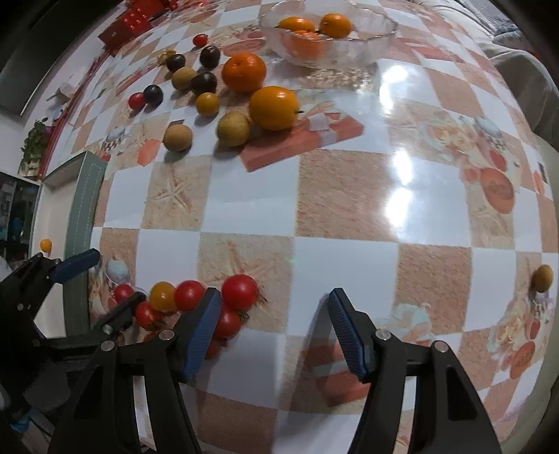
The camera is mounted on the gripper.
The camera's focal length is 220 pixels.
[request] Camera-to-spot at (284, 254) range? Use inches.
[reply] ~5.3 inches
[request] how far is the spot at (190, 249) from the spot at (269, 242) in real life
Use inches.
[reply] ~2.3 inches
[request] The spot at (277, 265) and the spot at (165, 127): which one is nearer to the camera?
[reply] the spot at (277, 265)
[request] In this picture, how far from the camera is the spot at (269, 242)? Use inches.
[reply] ~5.4 inches
